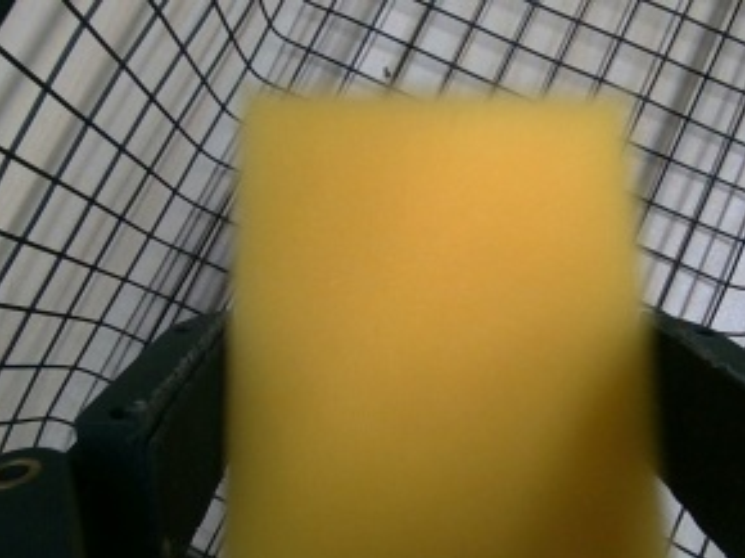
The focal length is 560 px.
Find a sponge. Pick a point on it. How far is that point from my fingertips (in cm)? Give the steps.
Where the fingertips would meet: at (433, 345), depth ≈ 11.4 cm
Sponge: at (438, 358), depth ≈ 8.1 cm
Forward = object depth − fingertip depth = 8.1 − 11.4 = -3.3 cm
Right of the fingertips ≈ -0.2 cm
Down from the fingertips ≈ 0.0 cm
Straight-line distance = √(forward² + right² + down²) = √((-3.3)² + (-0.2)² + 0.0²) = 3.3 cm
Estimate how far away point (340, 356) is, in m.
0.082
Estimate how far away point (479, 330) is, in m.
0.082
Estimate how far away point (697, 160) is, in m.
0.151
